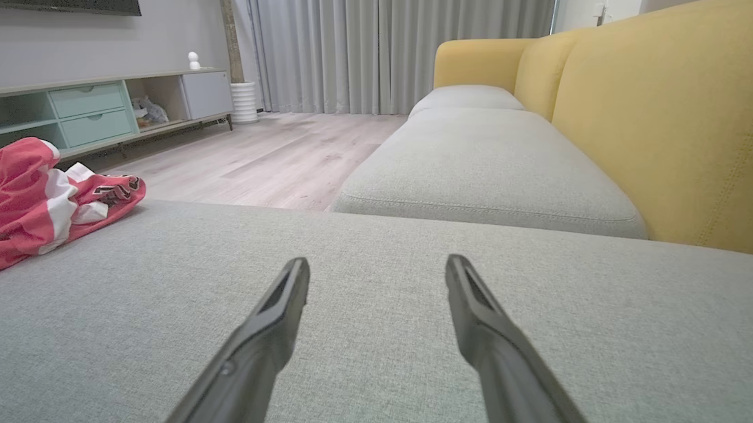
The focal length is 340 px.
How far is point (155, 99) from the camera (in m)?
2.502
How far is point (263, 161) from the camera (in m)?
2.074
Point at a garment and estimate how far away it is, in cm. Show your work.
Position in the image: (7, 199)
Opposite edges: (0, 149), (46, 252)
Span in pixels = √((46 − 0)² + (252 − 149)²) = 113 px
True span ≈ 12.3 cm
Depth = focal length × true span / span in pixels = 340 × 12.3 / 113 = 37.0 cm
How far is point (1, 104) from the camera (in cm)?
166.6
